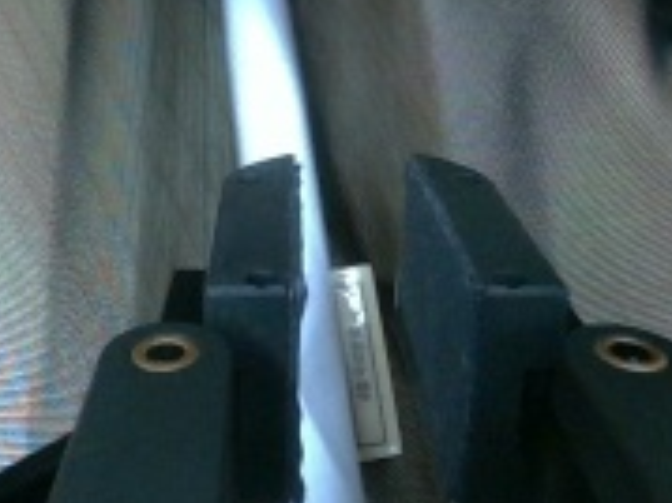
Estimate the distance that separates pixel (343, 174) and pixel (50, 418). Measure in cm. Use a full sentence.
distance from pixel (343, 174) to pixel (50, 418) is roughly 7.0 centimeters
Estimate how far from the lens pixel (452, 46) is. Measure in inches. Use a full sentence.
Pixel (452, 46) sits 6.6 inches from the camera.
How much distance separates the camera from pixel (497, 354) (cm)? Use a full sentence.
The range from the camera to pixel (497, 354) is 7.3 centimeters.
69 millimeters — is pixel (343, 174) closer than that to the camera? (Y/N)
N
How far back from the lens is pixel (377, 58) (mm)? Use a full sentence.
The z-distance from the camera to pixel (377, 58) is 166 millimeters.
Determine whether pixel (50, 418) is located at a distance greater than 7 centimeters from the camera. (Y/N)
Y
